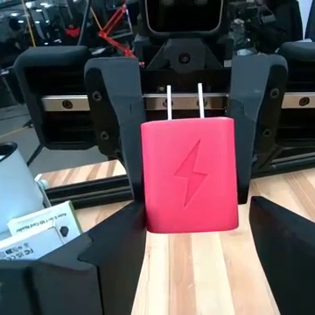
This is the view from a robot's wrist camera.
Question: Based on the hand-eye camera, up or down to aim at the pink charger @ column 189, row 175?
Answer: Up

